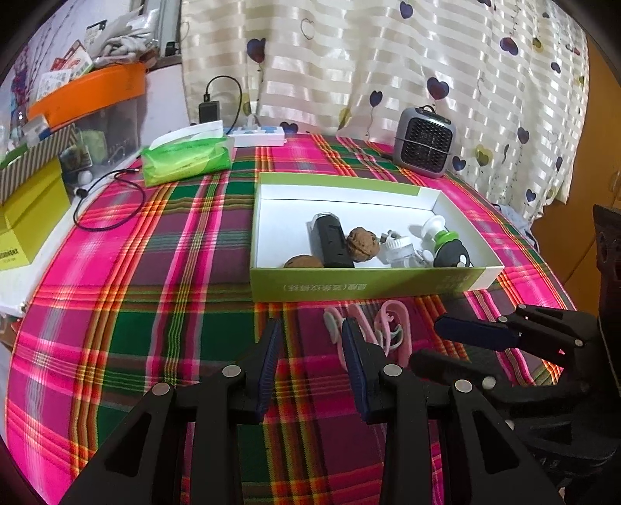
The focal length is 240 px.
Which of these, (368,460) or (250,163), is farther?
(250,163)

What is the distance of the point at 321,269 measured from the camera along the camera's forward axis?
150mm

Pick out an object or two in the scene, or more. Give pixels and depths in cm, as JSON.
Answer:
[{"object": "green-and-white box", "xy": [365, 286], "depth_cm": 16.7}, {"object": "bench", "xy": [163, 311], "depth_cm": 15.1}, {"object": "black rectangular case", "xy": [332, 245], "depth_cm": 19.1}, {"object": "plaid tablecloth", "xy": [163, 280], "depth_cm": 17.0}]

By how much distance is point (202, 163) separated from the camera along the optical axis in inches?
11.23

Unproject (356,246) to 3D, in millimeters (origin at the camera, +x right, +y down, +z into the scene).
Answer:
(38, -15, 194)

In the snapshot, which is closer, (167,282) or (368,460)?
(368,460)

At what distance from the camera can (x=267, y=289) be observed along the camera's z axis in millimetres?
158

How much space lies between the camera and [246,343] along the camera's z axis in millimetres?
145

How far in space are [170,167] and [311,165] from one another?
0.22 metres

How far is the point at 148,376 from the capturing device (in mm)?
114

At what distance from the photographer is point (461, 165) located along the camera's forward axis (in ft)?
1.86

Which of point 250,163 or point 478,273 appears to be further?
point 250,163

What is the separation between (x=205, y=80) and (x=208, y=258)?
447 millimetres

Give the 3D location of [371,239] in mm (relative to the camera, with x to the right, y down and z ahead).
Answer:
(51, -20, 196)

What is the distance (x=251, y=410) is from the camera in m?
0.07

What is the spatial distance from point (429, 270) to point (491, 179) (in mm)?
767

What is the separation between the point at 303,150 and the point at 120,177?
1.127 feet

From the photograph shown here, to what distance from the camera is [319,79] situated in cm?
41.2
